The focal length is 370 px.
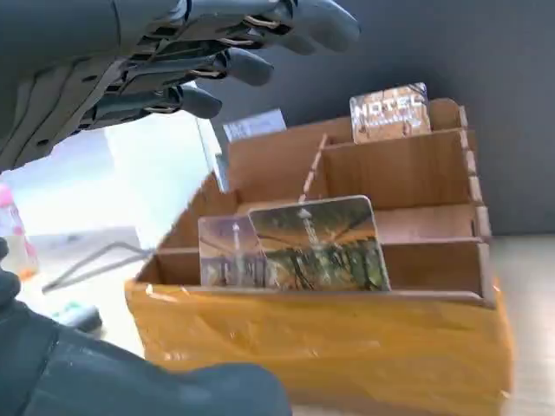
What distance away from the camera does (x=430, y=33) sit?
272 mm

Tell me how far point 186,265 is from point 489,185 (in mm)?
257

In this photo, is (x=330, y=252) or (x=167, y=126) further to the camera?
(x=167, y=126)

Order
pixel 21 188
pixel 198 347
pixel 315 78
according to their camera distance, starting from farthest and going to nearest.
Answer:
pixel 21 188, pixel 315 78, pixel 198 347

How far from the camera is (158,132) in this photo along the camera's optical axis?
21.68 inches

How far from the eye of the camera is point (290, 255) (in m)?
0.168

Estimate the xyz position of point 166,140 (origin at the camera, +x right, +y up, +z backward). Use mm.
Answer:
(-170, 103, -565)

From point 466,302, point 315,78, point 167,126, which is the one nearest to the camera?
point 466,302

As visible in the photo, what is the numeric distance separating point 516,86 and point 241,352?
264 mm

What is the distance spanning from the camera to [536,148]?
0.945ft

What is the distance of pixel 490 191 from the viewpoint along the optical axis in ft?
1.046

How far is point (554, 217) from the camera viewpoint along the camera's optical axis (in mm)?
313

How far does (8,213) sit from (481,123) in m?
0.604

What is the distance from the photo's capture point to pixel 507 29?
0.257 metres

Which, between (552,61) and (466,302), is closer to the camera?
(466,302)

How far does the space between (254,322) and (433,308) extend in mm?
85

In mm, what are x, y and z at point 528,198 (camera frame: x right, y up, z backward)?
(208, 8, -311)

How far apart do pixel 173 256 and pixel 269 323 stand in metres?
0.086

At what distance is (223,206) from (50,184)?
2.278 ft

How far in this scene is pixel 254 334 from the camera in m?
0.190

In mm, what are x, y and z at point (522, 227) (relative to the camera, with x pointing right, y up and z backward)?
(213, -17, -328)

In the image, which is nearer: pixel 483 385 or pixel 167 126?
pixel 483 385

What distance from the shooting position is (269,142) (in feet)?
1.036
